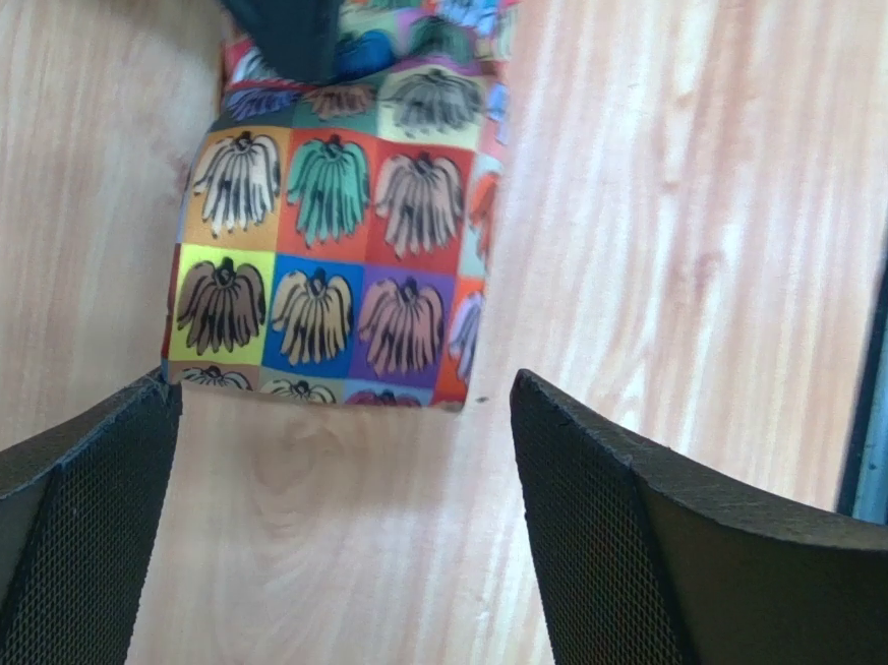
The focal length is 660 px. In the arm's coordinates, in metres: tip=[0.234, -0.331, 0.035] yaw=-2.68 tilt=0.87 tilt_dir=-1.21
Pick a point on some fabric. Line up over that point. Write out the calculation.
Fabric: at (336, 210)
Spot straight below the gripper: (344, 389)
Gap right in the picture ≈ -0.005 m
Gap up in the picture ≈ 0.038 m
Picture right, in the arm's axes = (cos(yaw), sin(yaw)) = (cos(-2.68), sin(-2.68)) = (-0.895, -0.445)
Picture up, in the arm's axes = (-sin(yaw), cos(yaw)) = (0.445, -0.895)
Move = gap right × picture right + gap up × picture up = -0.005 × (-0.895, -0.445) + 0.038 × (0.445, -0.895) = (0.021, -0.032) m
Goal = tip + move = (0.234, -0.331) + (0.021, -0.032) = (0.255, -0.363) m
Length of the move = √(0.021² + (-0.032)²) = 0.038 m
Lined up already (within 0.02 m)? 0.038 ≥ 0.02, so no
